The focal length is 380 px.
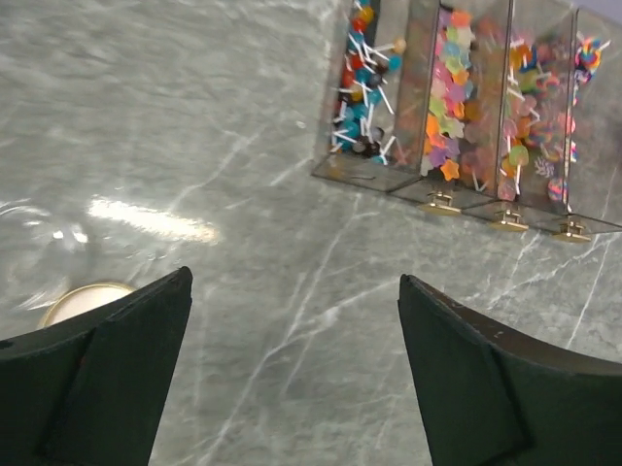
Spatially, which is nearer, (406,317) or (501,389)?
(501,389)

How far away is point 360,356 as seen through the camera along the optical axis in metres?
0.353

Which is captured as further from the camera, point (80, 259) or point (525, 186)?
point (525, 186)

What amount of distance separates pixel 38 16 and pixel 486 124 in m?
0.423

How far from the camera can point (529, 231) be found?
42.2 centimetres

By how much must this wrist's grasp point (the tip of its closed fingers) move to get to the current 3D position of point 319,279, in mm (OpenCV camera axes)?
(15, 22, 200)

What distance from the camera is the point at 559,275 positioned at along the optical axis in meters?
0.427

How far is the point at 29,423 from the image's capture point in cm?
6.5

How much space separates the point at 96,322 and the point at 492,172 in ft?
1.299

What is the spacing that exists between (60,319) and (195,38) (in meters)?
0.262

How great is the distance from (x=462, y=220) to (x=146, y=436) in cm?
36.2

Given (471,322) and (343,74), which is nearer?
(471,322)

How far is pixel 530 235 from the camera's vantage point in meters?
0.421

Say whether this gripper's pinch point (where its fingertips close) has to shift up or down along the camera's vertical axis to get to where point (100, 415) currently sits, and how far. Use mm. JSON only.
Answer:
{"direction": "down", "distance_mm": 23}

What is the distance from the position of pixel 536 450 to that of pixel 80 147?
13.66 inches

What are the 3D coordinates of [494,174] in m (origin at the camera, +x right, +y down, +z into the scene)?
(0.191, -0.063, 0.391)

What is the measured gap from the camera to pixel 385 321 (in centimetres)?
36.3

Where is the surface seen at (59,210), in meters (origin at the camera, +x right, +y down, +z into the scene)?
(-0.197, -0.020, 0.297)

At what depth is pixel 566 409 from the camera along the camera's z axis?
5.2cm

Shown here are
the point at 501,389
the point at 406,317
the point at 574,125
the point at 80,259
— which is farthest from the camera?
the point at 574,125

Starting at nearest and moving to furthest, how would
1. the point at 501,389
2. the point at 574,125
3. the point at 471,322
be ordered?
the point at 501,389, the point at 471,322, the point at 574,125

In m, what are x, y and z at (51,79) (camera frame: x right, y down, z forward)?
(-0.208, -0.127, 0.304)

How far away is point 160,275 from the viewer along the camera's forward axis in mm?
313

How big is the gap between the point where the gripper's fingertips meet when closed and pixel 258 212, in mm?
198

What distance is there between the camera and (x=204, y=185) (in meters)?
0.329

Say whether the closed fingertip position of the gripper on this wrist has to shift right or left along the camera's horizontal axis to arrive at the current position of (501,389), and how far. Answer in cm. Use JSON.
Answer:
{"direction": "right", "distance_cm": 4.1}

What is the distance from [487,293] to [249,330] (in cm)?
25.0
